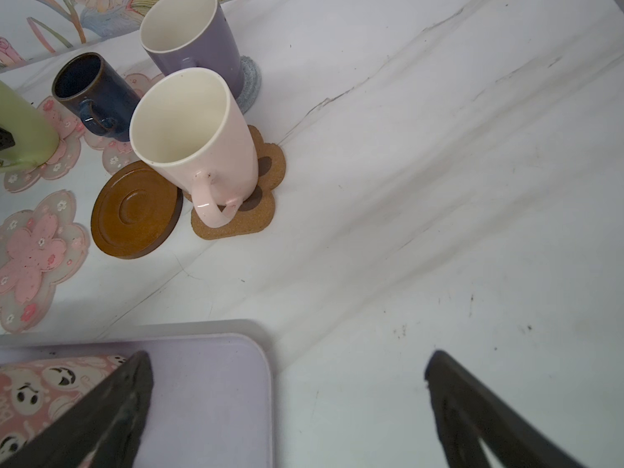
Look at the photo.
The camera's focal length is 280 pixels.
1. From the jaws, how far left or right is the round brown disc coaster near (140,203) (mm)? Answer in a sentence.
Lining my fingers up with the round brown disc coaster near (140,203) takes a sideways move of 160mm left.
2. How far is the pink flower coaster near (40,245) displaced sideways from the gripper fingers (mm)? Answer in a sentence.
I need to move sideways to line up with the pink flower coaster near (40,245), and the move is 292mm left.
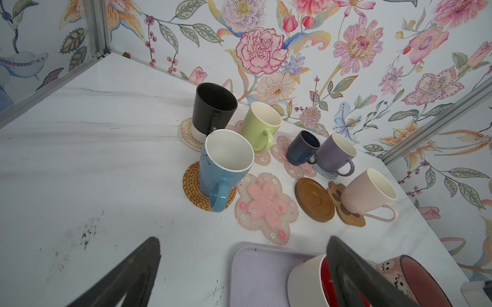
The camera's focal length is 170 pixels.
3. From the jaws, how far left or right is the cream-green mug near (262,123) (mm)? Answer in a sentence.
Lining my fingers up with the cream-green mug near (262,123) takes a sideways move of 45mm right.
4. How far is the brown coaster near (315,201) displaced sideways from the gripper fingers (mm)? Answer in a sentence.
I need to move sideways to line up with the brown coaster near (315,201), and the move is 182mm right.
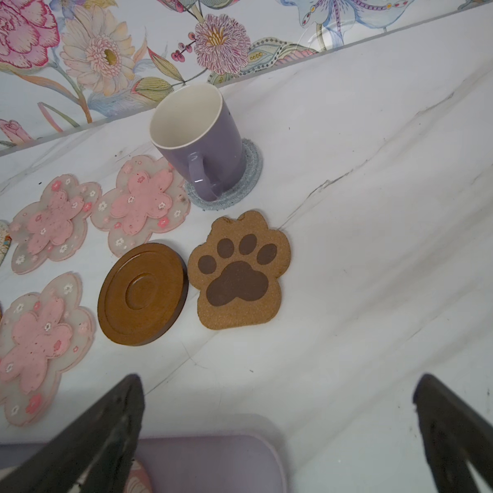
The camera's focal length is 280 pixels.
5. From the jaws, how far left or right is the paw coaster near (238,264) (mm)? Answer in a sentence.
Lining my fingers up with the paw coaster near (238,264) takes a sideways move of 37mm left.
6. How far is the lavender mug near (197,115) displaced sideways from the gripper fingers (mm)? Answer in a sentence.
I need to move sideways to line up with the lavender mug, and the move is 87mm left.
